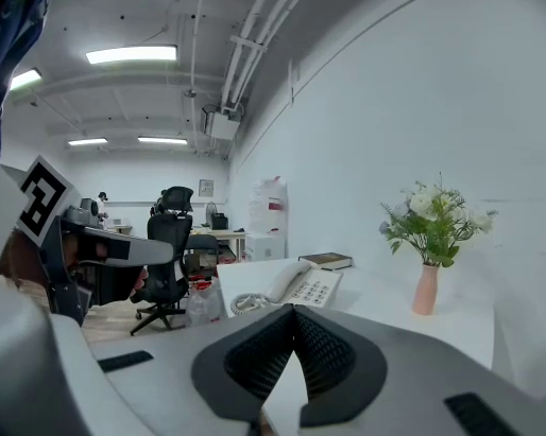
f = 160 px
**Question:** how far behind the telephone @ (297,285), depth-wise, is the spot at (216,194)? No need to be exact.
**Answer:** roughly 202 in

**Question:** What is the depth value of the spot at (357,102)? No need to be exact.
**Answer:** roughly 27 in

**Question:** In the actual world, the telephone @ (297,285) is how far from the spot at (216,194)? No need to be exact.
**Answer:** roughly 221 in

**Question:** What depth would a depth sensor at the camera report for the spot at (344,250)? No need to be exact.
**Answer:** roughly 30 in

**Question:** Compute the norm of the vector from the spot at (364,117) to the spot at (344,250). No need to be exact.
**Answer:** roughly 28 in

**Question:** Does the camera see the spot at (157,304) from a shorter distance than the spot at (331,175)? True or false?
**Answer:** false

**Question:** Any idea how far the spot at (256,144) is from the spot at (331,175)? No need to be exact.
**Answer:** roughly 77 in

